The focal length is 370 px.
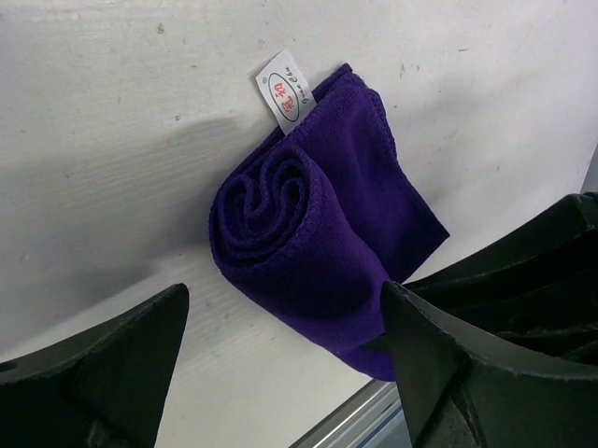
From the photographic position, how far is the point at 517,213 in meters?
0.42

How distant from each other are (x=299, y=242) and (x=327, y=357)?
17.4cm

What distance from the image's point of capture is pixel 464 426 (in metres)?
0.08

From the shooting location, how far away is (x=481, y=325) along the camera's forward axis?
167 millimetres

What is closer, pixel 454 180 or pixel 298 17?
pixel 298 17

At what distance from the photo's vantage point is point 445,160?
27.6 centimetres

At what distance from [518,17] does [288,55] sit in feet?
0.70

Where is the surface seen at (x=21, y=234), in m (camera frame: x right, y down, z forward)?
(-0.097, 0.003, 0.123)

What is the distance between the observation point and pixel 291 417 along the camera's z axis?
27.4 centimetres

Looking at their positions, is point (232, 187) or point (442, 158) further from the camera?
point (442, 158)

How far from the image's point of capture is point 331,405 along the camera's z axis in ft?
1.00

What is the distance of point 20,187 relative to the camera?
0.386 ft

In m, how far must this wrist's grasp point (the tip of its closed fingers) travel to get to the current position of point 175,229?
0.05

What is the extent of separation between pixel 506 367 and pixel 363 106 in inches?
5.41

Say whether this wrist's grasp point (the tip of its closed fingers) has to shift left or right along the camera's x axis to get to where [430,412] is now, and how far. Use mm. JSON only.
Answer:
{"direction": "right", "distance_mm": 41}

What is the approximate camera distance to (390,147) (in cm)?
19.4

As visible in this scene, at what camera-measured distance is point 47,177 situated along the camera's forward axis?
12.2 cm

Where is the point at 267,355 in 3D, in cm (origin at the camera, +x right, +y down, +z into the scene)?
(-2.3, 8.0, 22.8)

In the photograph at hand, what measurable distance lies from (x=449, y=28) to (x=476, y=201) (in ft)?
0.55

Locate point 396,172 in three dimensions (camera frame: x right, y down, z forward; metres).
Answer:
(0.051, -0.030, 0.202)

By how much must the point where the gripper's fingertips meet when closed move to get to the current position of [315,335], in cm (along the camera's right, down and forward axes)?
(1.3, 2.3, 0.9)

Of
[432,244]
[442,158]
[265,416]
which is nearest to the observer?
[432,244]

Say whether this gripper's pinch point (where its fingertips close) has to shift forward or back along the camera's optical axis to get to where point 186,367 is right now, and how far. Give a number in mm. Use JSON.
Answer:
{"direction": "forward", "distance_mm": 42}

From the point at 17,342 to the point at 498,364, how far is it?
159mm

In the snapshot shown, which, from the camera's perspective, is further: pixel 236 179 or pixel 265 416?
pixel 265 416

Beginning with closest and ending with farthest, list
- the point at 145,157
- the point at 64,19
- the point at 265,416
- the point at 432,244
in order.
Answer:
the point at 64,19
the point at 145,157
the point at 432,244
the point at 265,416

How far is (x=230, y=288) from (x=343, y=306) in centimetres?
6.8
